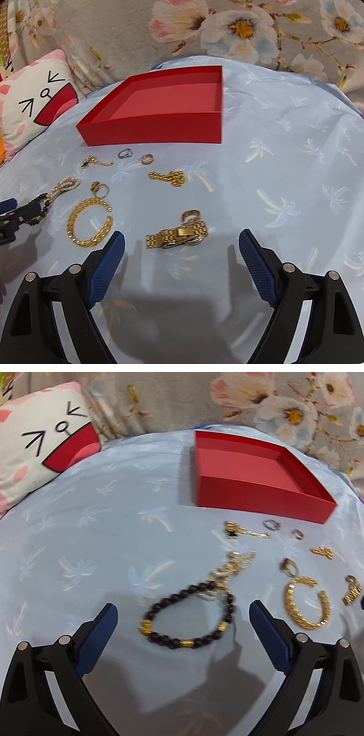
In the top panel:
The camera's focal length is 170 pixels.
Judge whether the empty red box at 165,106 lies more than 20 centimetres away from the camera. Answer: Yes
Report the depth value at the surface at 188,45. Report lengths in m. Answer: 0.391
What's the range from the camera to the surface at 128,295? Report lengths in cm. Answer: 11.2
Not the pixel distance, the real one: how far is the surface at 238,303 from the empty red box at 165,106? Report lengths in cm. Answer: 33.6
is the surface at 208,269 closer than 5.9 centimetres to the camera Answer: No
